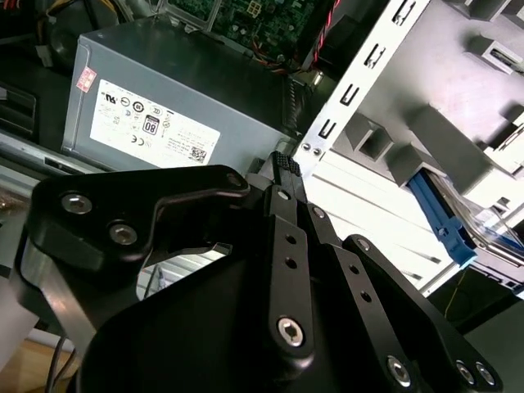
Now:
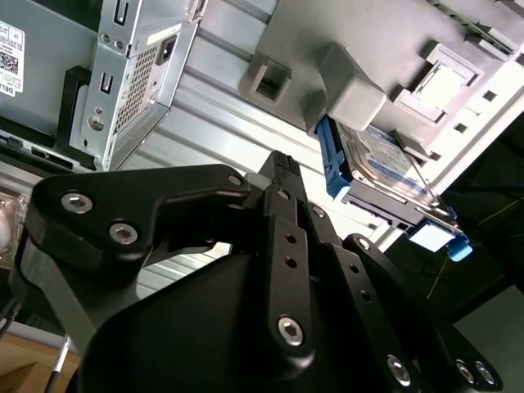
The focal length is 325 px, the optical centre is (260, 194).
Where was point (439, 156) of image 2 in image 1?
[508, 201]
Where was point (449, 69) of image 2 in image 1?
out of view
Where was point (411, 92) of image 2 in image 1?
[494, 148]
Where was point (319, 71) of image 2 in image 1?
[411, 128]
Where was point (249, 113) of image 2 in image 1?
[337, 163]
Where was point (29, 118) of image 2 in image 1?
hidden
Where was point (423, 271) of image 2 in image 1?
hidden
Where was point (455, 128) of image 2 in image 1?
out of view
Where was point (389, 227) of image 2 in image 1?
[452, 261]
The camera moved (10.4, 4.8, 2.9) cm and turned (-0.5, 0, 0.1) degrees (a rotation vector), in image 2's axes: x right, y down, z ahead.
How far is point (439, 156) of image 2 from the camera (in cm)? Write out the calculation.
Match in image 1: (508, 201)
Lens distortion: small
With the camera's turn undone = (508, 201) rotated by (0.5, 0, -0.1) degrees = (508, 198)
Shift in x = 508 − 439 = 69 px
Pixels from centre = 508 − 260 = 248 px
Depth = (focal length × move right − pixels from centre × move ahead) / shift = (325 × 10.4 − 248 × 2.9) / 69 = (3380 − 719.2) / 69 = 2660.8 / 69 = 38.6 cm
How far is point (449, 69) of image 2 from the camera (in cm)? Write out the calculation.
Match in image 1: out of view, so can't triangulate
Depth by eye ≈ 30.3 cm
